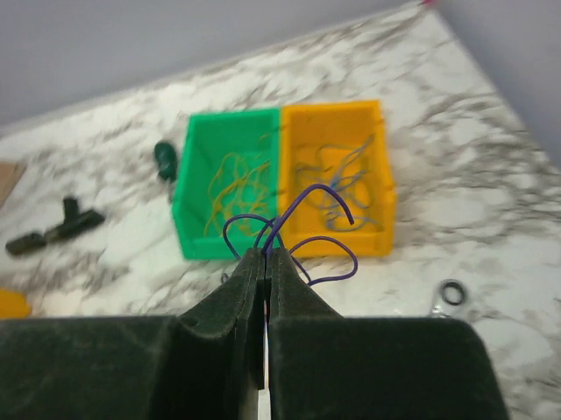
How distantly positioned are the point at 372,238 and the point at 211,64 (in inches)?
16.95

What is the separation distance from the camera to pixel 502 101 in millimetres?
476

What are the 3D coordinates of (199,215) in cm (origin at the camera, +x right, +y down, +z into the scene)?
(-10.6, 0.5, 43.6)

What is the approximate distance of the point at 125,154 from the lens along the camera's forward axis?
0.540 m

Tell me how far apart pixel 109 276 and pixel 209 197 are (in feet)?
0.548

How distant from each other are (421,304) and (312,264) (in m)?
0.128

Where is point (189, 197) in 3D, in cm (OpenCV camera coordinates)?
(-11.1, -1.7, 41.1)

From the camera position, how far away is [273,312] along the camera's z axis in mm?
80

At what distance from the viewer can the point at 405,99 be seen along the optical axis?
0.503 meters

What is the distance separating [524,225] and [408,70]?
0.282 metres

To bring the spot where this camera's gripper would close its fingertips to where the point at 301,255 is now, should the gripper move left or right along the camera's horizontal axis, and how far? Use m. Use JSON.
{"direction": "right", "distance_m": 0.028}

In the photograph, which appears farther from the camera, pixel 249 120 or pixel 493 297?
pixel 249 120

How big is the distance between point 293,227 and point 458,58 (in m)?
0.376

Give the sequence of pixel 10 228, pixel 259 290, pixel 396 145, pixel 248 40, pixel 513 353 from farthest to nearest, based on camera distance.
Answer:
pixel 248 40 → pixel 10 228 → pixel 396 145 → pixel 513 353 → pixel 259 290

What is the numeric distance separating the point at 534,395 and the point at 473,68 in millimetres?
433

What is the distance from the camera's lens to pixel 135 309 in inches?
16.72

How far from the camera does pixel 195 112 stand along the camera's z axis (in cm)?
55.7

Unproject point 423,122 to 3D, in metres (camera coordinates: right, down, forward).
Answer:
(0.198, -0.126, 0.480)

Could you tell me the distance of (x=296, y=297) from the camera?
90mm

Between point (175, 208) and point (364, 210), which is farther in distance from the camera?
point (364, 210)

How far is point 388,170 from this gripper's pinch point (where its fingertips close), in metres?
0.258

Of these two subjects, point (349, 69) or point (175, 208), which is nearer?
point (175, 208)

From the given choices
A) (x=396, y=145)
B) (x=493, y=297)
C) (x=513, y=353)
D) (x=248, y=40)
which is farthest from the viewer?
(x=248, y=40)

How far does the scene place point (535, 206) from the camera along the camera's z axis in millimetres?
404

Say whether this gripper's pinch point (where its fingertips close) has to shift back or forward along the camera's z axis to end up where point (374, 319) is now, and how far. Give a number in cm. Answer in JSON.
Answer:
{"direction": "back", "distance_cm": 11.5}

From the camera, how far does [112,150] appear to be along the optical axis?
54.8 cm

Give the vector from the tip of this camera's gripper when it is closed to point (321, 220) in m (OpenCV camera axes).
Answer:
(0.054, -0.009, 0.284)
